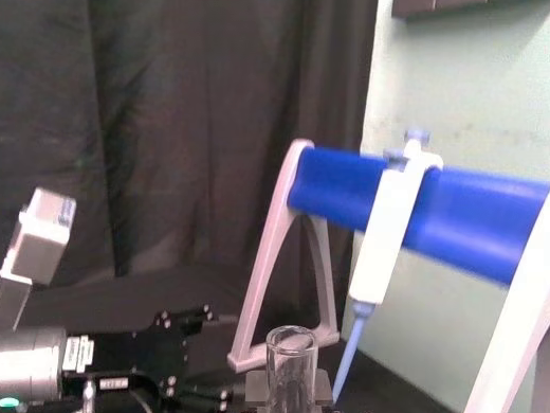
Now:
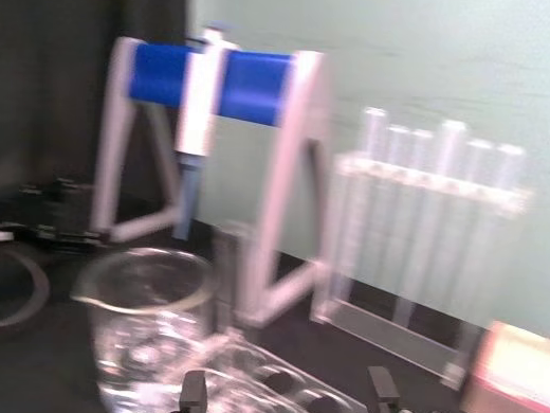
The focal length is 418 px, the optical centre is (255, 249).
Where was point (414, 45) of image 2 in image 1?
out of view
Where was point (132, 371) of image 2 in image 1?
out of view
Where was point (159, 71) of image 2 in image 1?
[332, 182]
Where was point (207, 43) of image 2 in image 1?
[406, 159]
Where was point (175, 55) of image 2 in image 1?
[355, 166]
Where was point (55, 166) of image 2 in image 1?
[206, 254]
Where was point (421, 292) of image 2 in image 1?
out of view
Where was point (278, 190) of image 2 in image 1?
[505, 386]
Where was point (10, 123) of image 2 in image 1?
[170, 211]
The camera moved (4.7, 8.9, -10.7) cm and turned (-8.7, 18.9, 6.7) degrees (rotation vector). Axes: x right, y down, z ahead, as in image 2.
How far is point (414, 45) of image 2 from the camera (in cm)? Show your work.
Match in image 1: out of view, so can't triangulate
Estimated depth ≈ 70.0 cm
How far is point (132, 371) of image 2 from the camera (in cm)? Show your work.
Match in image 1: out of view, so can't triangulate
Estimated depth ≈ 30.4 cm
